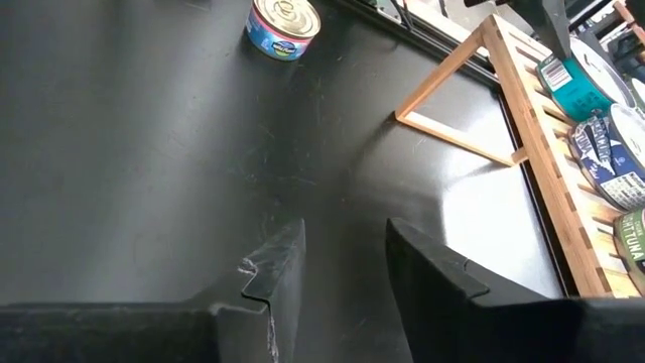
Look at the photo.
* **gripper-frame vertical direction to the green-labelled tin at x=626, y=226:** down
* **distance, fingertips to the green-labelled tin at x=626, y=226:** 0.23 m
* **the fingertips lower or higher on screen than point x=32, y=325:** higher
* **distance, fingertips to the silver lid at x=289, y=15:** 0.35 m
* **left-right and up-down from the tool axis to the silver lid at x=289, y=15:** 0.05 m left / 0.10 m up
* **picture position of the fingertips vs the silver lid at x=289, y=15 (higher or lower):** lower
